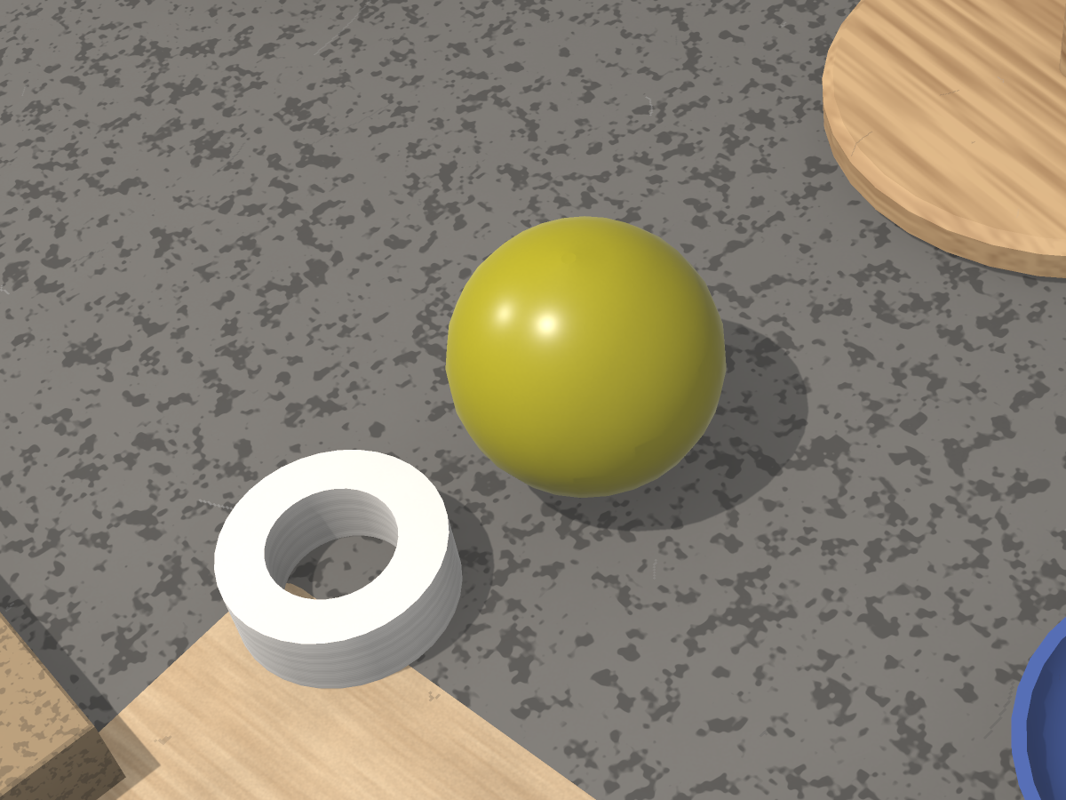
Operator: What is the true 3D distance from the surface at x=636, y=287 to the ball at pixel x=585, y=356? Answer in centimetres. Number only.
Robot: 2.0
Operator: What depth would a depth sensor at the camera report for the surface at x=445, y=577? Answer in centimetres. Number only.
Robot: 41.9
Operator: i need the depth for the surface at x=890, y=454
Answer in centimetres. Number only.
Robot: 44.2
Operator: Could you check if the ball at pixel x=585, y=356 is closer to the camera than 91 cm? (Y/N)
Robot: Y
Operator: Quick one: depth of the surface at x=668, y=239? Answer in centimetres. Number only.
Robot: 50.1
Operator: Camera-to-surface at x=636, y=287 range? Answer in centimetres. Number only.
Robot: 40.3
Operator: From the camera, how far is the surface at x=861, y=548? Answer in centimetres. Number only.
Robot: 42.5
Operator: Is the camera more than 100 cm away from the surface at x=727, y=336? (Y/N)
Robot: N
